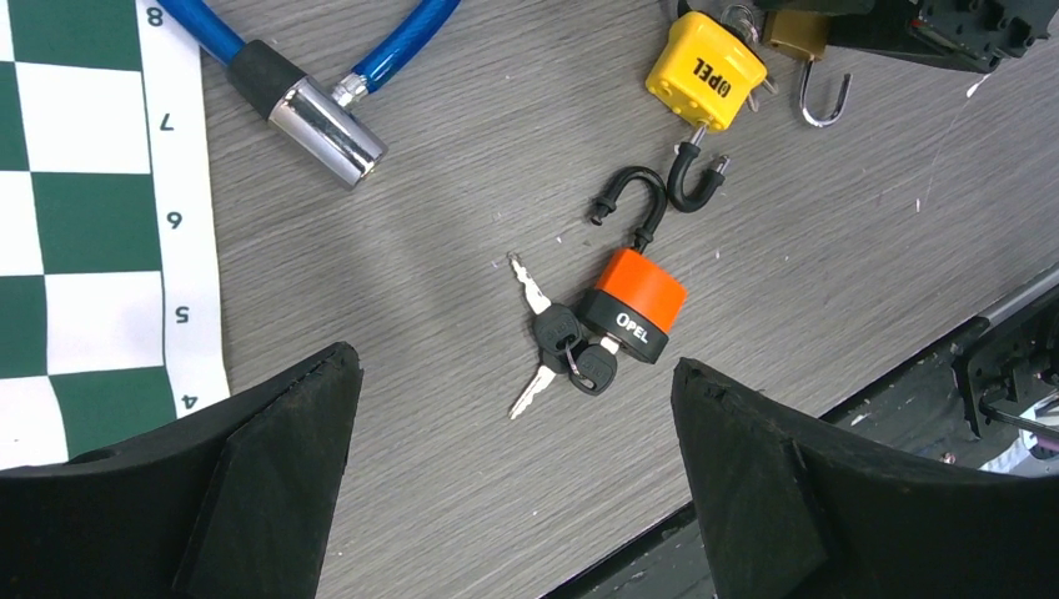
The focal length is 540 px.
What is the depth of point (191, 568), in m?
0.07
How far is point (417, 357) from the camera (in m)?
0.25
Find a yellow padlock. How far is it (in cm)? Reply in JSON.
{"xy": [707, 71], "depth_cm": 25.1}
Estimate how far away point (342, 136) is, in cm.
20.6
